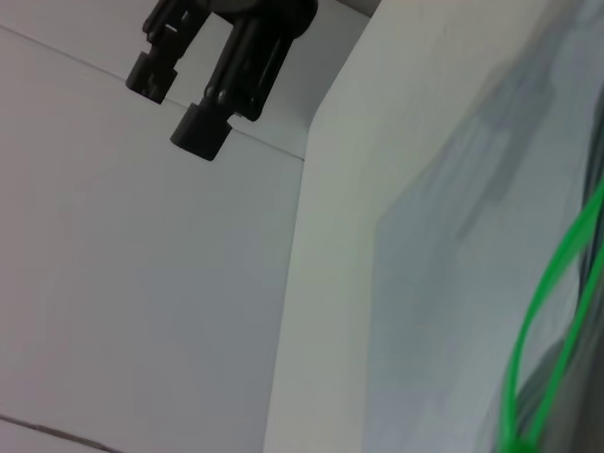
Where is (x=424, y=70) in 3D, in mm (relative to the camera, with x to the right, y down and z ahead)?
(94, -120, 558)

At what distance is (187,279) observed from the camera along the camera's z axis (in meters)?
0.646

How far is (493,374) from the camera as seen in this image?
298 millimetres

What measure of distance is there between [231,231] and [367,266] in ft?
0.779

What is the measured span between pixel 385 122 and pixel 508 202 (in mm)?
269

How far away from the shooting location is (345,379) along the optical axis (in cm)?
46.3

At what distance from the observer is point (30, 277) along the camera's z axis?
1.884ft

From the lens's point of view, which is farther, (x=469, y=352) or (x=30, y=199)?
(x=30, y=199)

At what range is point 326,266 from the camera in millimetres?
599

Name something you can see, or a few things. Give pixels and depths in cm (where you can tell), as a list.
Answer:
- zipper (584, 248)
- bag (478, 272): 34.6 cm

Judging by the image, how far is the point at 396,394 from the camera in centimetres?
38.4

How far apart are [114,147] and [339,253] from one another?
0.882 ft

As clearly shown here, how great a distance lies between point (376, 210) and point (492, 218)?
18.7 cm

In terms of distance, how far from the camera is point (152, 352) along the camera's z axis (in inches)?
22.88

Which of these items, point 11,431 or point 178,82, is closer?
point 11,431

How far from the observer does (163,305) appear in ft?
2.019

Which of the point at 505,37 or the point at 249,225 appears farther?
the point at 249,225

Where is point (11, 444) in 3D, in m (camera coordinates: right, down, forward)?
(-0.198, 0.149, 0.486)
